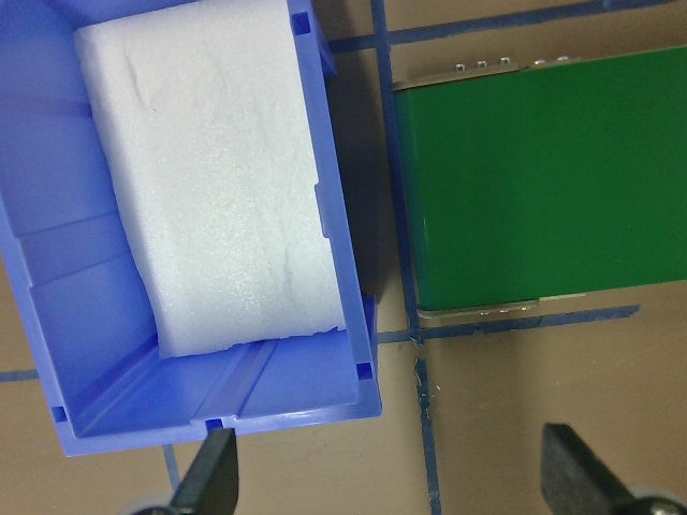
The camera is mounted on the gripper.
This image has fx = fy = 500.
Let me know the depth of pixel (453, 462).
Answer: Its depth is about 17.7 in.
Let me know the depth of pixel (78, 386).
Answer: Its depth is about 12.5 in.
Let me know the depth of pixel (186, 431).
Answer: Its depth is about 11.9 in.
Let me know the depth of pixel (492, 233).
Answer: Its depth is about 13.0 in.
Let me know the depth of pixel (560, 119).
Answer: Its depth is about 12.4 in.
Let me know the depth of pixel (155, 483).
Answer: Its depth is about 18.6 in.
